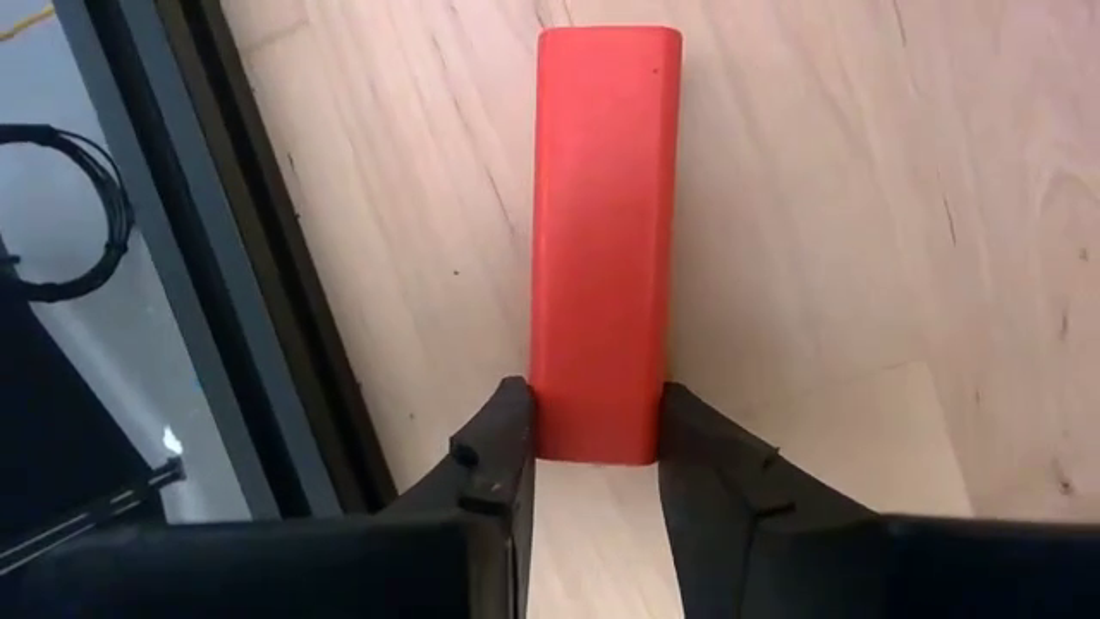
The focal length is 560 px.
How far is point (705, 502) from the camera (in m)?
0.075
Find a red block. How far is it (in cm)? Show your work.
Pixel: (609, 67)
Edges: (535, 242), (669, 246)
Size in the image = √((669 - 535)² + (246 - 242)²) = 134 px
Actual size ≈ 2.2 cm
Distance = focal length · actual size / size in the image = 560 · 2.2 / 134 = 9.2 cm
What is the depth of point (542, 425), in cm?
9.6
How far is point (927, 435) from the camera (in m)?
0.105
